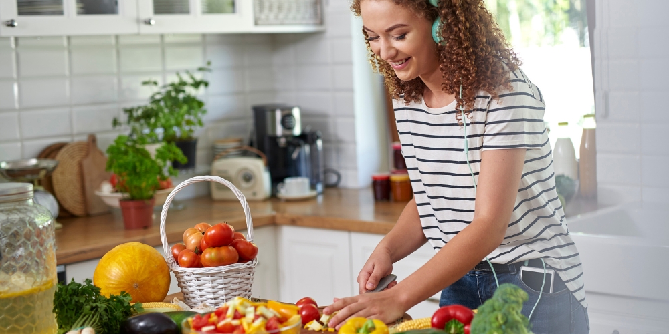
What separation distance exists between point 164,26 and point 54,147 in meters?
0.61

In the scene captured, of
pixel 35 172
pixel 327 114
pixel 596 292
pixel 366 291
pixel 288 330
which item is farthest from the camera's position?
pixel 327 114

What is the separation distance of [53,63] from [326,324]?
191cm

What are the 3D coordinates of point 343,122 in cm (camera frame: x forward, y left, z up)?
(314, -4, 20)

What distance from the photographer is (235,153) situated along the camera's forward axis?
3105mm

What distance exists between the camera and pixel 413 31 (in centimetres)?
134

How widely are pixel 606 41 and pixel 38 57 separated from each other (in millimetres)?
1965

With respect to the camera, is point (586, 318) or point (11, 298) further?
point (586, 318)

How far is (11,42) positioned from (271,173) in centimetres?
113

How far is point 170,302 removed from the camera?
1404 mm

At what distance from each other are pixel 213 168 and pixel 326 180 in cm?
52

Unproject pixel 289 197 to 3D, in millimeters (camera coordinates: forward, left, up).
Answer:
(2914, 184, -124)

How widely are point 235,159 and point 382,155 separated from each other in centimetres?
69

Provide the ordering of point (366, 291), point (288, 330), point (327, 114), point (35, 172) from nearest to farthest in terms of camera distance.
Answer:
point (288, 330), point (366, 291), point (35, 172), point (327, 114)

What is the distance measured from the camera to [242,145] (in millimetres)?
3260

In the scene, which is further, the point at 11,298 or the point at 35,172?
the point at 35,172

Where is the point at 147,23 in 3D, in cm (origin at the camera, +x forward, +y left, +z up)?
(251, 65, 50)

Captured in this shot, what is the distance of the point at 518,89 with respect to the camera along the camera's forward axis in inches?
52.2

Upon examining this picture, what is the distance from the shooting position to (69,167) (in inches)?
105

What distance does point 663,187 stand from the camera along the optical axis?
7.38ft

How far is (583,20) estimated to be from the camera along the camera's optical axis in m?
2.60

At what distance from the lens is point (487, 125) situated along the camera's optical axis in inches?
52.6

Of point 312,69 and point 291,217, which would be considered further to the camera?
point 312,69
